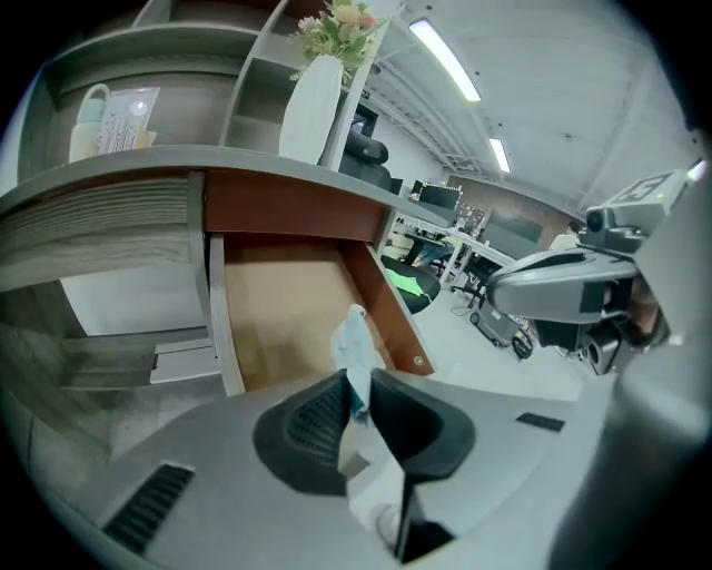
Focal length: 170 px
range to the spot at pixel x=308, y=263 = 0.23 m
depth reading for the drawer located at x=279, y=306 = 0.18 m
nearer item, the spot at pixel x=401, y=231 vs the spot at pixel x=453, y=164 = The spot at pixel x=401, y=231
measured depth of the spot at pixel x=239, y=212 = 0.12 m
